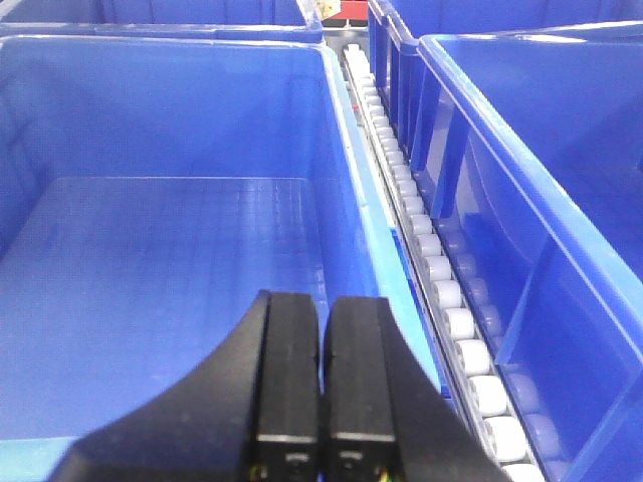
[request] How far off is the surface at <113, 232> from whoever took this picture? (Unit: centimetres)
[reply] 50.3
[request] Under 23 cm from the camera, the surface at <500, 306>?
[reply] no
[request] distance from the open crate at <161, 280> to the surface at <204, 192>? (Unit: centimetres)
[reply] 13.9
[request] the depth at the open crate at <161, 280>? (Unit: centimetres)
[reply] 45.5
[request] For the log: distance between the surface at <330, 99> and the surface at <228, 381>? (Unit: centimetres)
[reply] 36.4
